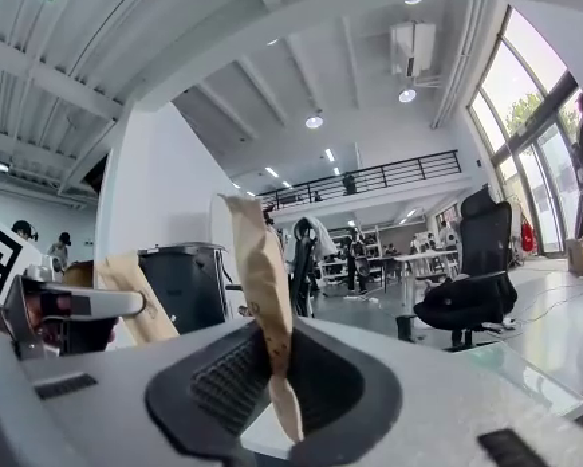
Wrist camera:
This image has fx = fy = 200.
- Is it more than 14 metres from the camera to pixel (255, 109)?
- No.
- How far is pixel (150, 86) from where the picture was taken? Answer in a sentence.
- It's about 1.25 metres away.
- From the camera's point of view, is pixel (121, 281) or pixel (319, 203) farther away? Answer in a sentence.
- My answer is pixel (319, 203).
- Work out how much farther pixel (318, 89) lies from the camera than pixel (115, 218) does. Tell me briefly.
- 4.12 metres more distance.
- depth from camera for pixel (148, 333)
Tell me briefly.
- Looks like 0.18 metres.
